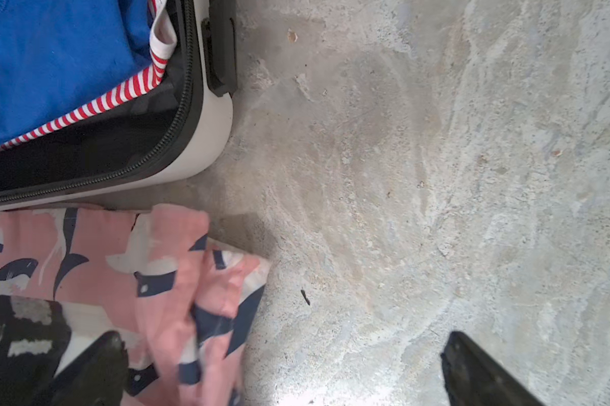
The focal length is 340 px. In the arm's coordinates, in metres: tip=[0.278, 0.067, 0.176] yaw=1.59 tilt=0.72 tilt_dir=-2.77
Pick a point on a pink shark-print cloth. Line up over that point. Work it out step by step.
Pink shark-print cloth: at (176, 288)
Going straight down, the gripper lands at: (338, 274)
Offset right in the image ~ -0.106 m
Offset up in the image ~ -0.006 m
Image right, in the arm's axes = (cos(yaw), sin(yaw)) = (cos(1.59), sin(1.59)) = (-0.019, 1.000)
Image up, in the arm's axes = (-sin(yaw), cos(yaw)) = (-1.000, -0.019)
Move = offset right * image right + offset up * image up = -0.106 * (-0.019, 1.000) + (-0.006) * (-1.000, -0.019) = (0.008, -0.106) m
Target = tip + move = (0.278, 0.067) + (0.008, -0.106) = (0.286, -0.039) m
Length of the move = sqrt(0.008**2 + (-0.106)**2) = 0.106 m
Lined up already (within 0.02 m)? 0.106 >= 0.02, so no
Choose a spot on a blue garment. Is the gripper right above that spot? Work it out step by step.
Blue garment: at (9, 33)
Going straight down, the gripper lands at: (338, 274)
Offset right in the image ~ -0.246 m
Offset up in the image ~ 0.178 m
Image right, in the arm's axes = (cos(yaw), sin(yaw)) = (cos(1.59), sin(1.59)) = (-0.019, 1.000)
Image up, in the arm's axes = (-sin(yaw), cos(yaw)) = (-1.000, -0.019)
Move = offset right * image right + offset up * image up = -0.246 * (-0.019, 1.000) + 0.178 * (-1.000, -0.019) = (-0.173, -0.249) m
Target = tip + move = (0.278, 0.067) + (-0.173, -0.249) = (0.105, -0.182) m
Length of the move = sqrt((-0.173)**2 + (-0.249)**2) = 0.303 m
Lined up (within 0.02 m)? 0.303 >= 0.02, so no
